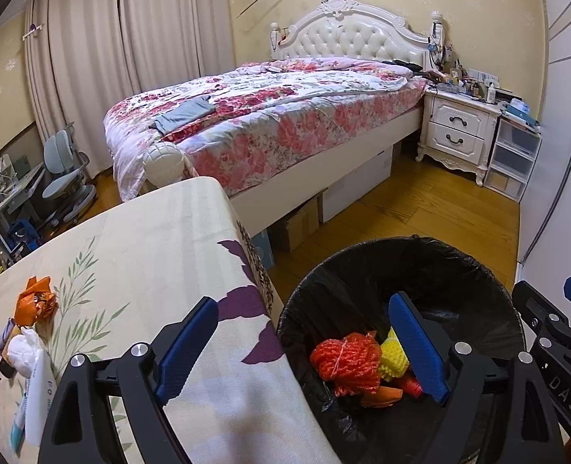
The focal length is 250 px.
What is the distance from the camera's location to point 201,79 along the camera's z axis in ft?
5.825

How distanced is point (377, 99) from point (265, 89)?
514mm

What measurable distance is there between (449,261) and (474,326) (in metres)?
0.093

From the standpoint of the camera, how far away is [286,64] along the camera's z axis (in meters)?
1.552

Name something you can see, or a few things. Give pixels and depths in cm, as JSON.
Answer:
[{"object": "bin", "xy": [497, 284], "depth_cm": 20.5}]

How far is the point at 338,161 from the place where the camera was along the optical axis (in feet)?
3.111

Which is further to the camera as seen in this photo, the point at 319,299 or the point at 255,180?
the point at 255,180

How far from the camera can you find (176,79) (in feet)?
7.341

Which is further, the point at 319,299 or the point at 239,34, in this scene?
the point at 239,34

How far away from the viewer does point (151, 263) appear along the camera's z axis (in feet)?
0.675

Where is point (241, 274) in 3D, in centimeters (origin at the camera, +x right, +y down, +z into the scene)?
(-3.5, 3.3, 19.1)

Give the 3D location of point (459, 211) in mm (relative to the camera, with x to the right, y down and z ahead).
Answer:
(961, -115, 1128)

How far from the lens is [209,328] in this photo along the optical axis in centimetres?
10.9

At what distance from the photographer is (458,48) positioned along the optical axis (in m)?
1.121

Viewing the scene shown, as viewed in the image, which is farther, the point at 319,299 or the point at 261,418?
the point at 319,299

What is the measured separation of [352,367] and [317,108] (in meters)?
0.750

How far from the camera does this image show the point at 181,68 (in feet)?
7.205

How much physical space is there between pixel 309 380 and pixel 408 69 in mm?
1669
